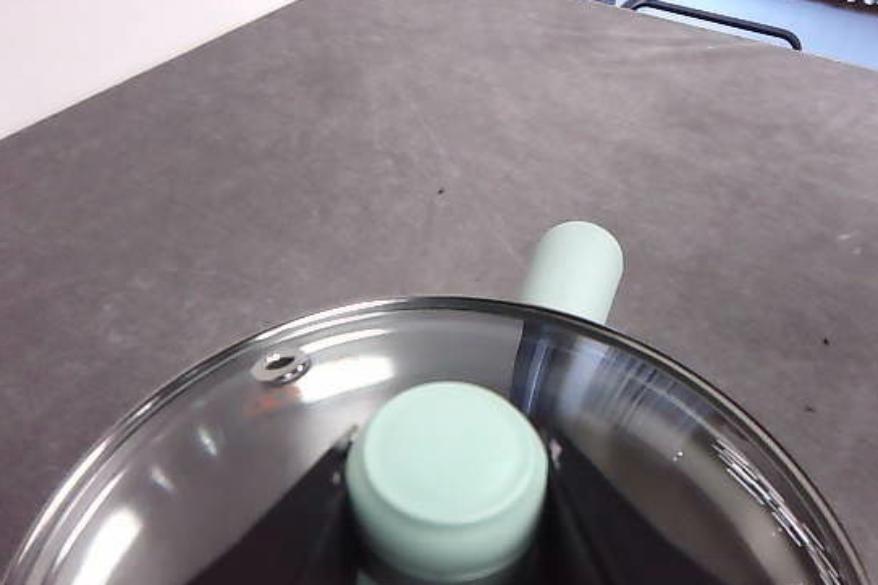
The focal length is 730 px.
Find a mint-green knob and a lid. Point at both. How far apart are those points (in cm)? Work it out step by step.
Mint-green knob: pixel (445, 466), depth ≈ 10.8 cm
Lid: pixel (189, 471), depth ≈ 15.7 cm
Difference in the image plane ≈ 5.6 cm
Depth difference = 15.7 − 10.8 = 4.9 cm
Distance = √(difference in the image plane² + depth difference²) = √(5.6² + 4.9²) = 7.4 cm
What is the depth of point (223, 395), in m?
0.166
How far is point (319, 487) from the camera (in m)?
0.100
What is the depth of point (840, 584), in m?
0.143
